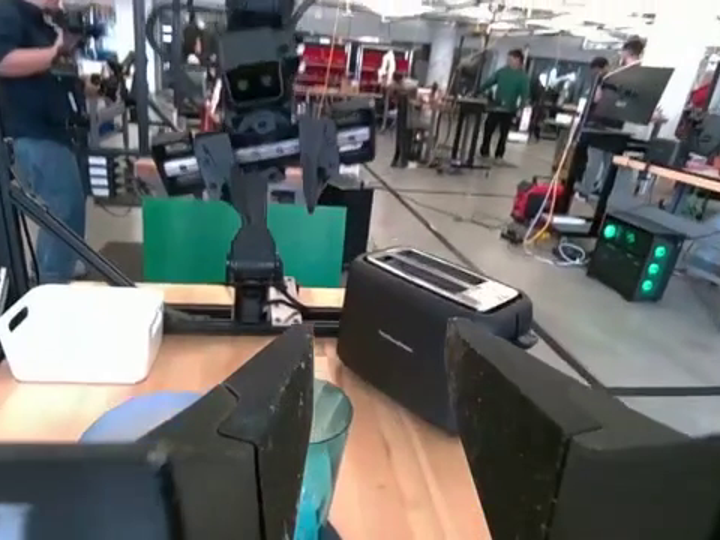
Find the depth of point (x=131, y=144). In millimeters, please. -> 2074 millimeters
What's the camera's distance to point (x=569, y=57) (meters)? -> 4.898 meters
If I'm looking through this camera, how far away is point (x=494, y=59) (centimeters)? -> 505.1 centimeters
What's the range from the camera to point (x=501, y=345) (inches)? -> 3.6 inches
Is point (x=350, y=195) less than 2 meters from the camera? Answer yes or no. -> No
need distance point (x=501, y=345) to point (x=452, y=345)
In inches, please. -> 0.5 inches
